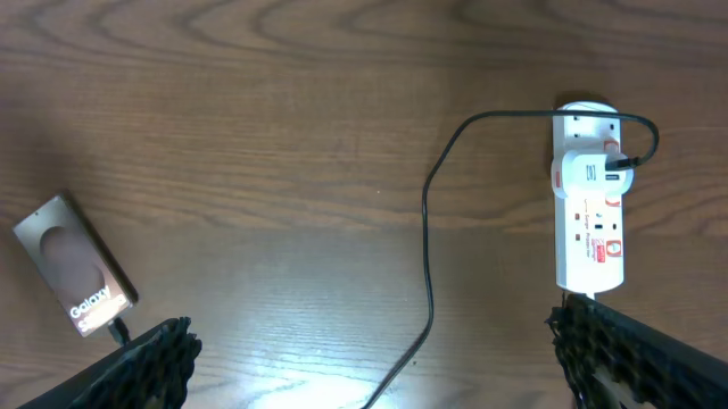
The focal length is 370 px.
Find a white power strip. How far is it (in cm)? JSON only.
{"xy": [589, 240], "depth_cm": 39.5}
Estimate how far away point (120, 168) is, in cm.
44.4
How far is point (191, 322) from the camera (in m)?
0.435
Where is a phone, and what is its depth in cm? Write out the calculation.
Pixel: (84, 277)
Endpoints: (38, 209), (112, 319)
Size in pixels = √((112 − 38)² + (319 − 209)²) = 133 px
True size ≈ 16.0 cm
Depth = focal length × true size / size in pixels = 370 × 16.0 / 133 = 44.5 cm
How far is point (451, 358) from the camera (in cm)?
42.1
